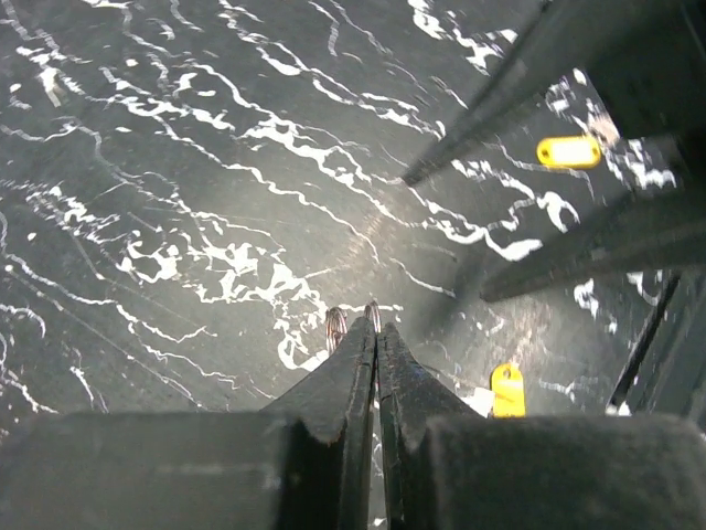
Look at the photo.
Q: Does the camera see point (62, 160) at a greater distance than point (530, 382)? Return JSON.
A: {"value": true}
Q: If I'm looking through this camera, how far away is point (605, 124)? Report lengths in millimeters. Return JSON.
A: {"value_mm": 369}
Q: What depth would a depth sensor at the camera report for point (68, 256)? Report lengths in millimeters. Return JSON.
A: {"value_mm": 355}
